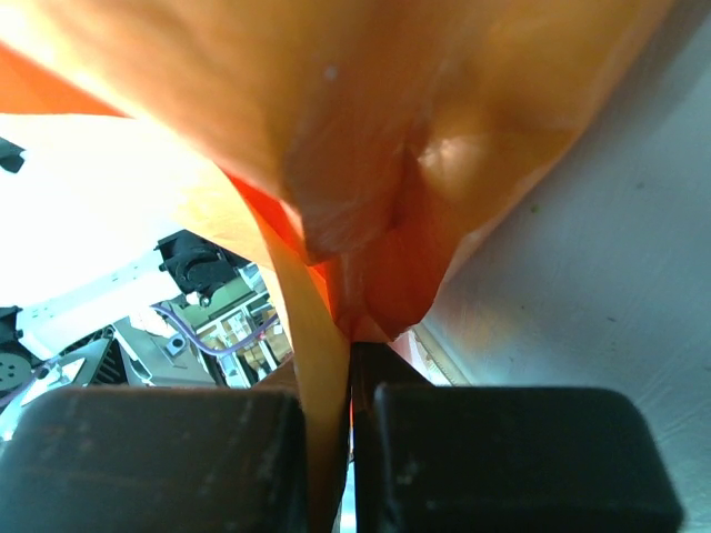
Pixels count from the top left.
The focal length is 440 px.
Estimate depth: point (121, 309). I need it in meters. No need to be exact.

approximately 0.59 meters

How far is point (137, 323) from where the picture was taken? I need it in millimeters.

approximately 1050 millimeters

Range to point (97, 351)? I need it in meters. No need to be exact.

approximately 1.05 meters

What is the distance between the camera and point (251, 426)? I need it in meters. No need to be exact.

approximately 0.03 meters

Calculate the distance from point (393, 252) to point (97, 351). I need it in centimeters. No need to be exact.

approximately 116 centimeters

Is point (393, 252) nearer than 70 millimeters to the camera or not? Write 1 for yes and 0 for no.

0

